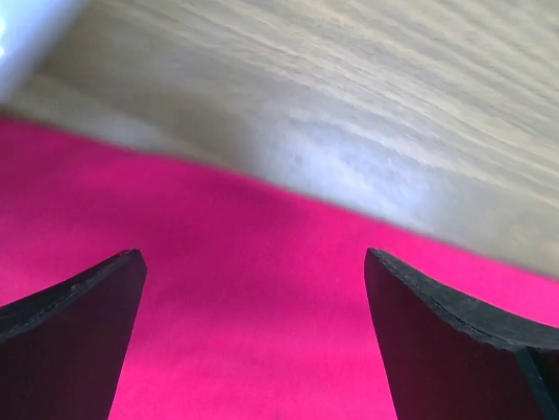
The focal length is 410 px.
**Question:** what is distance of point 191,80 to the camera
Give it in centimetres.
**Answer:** 16.7 cm.

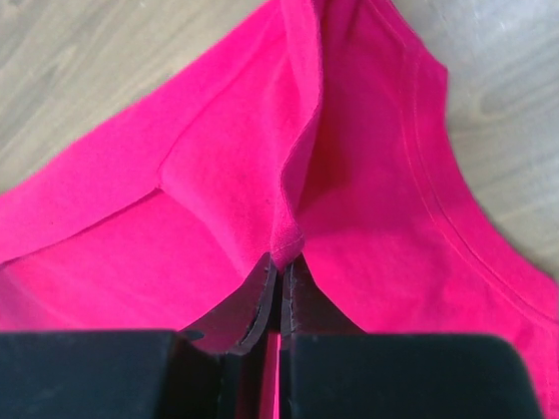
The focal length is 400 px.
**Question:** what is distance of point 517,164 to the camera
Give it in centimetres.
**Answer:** 21.9 cm.

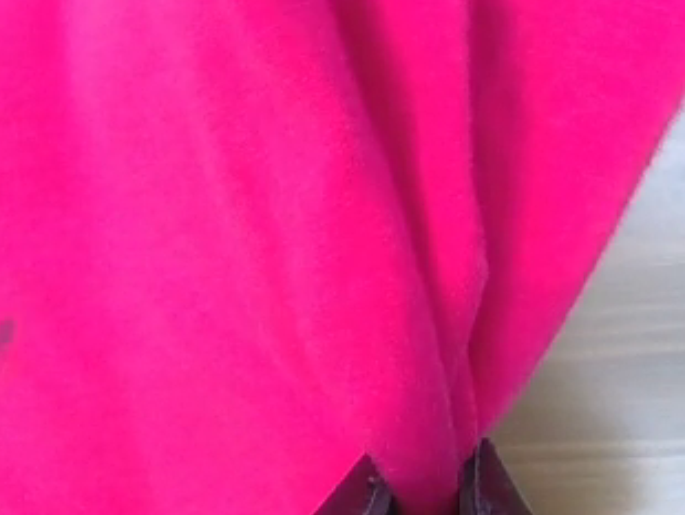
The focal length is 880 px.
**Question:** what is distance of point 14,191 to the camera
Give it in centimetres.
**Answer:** 22.8 cm.

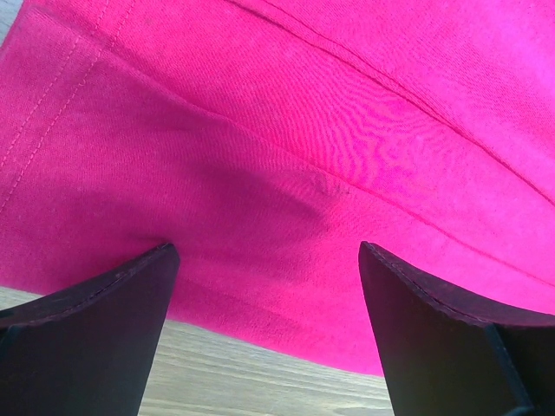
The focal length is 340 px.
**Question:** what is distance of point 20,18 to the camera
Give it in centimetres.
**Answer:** 10.9 cm.

